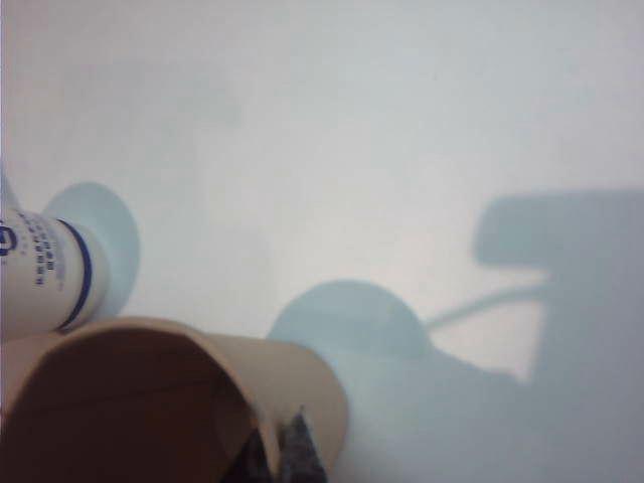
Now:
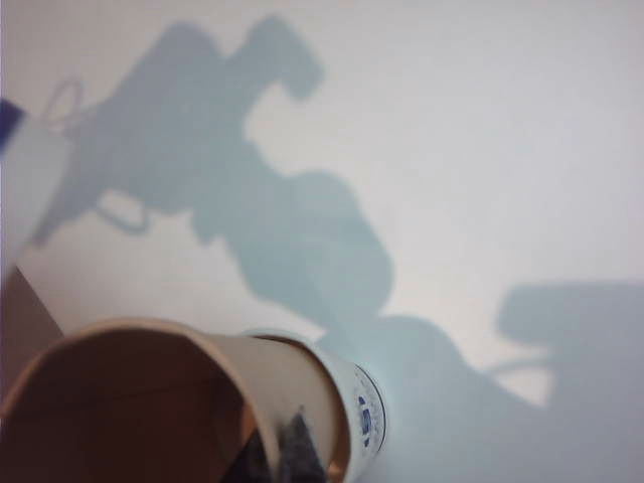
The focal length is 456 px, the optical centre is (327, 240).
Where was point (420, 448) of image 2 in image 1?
[135, 273]
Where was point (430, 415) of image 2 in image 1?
[136, 239]
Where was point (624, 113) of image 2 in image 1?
out of view
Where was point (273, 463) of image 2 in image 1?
on the gripper
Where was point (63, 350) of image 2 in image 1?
on the gripper
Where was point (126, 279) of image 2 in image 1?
out of view
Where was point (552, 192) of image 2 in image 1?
out of view
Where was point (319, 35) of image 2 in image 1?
out of view
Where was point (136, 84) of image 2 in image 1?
out of view
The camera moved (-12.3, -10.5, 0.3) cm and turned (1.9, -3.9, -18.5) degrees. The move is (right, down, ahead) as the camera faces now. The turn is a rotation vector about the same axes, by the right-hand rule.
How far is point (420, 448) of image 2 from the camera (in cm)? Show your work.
In image 1: (135, 273)
Lens distortion: small
Corrected for the turn = (135, 273) rotated by (-1.9, 3.9, 18.5) degrees = (167, 231)
Shift in x = 167 − 420 = -253 px
Pixels from centre = 167 − 327 = -160 px
Depth = (focal length × move right − pixels from centre × move ahead) ÷ shift = (456 × (-12.3) − (-160) × 0.3) ÷ (-253) = (-5608.8 − (-48)) ÷ (-253) = -5560.8 ÷ (-253) = 22.0 cm
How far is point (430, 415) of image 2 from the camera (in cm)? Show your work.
In image 1: (136, 239)
Lens distortion: small
Corrected for the turn = (136, 239) rotated by (-1.9, 3.9, 18.5) degrees = (179, 200)
Shift in x = 179 − 430 = -251 px
Pixels from centre = 179 − 327 = -148 px
Depth = (focal length × move right − pixels from centre × move ahead) ÷ shift = (456 × (-12.3) − (-148) × 0.3) ÷ (-251) = (-5608.8 − (-44.4)) ÷ (-251) = -5564.4 ÷ (-251) = 22.2 cm
